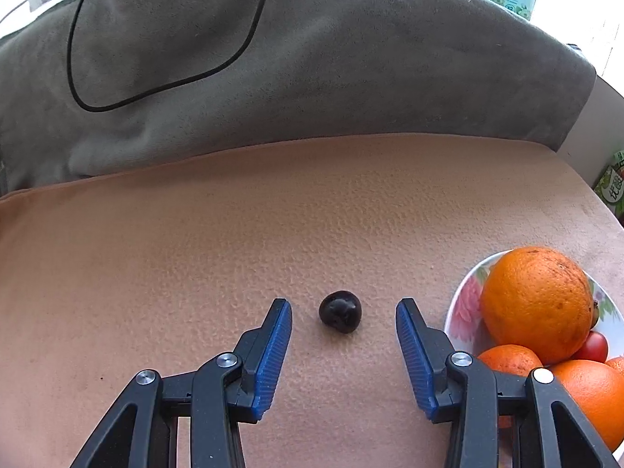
To grasp the dark fruit at 340,310, what opening width is needed? (Unit: centimetres) Return JSON. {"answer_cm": 2.3}
The orange at 535,297 and the grey blanket at 358,45: which is further from the camera? Return JSON. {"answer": "grey blanket"}
What's the range from the camera to the dark fruit at 340,310? (Unit: centimetres) Return JSON. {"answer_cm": 15.0}
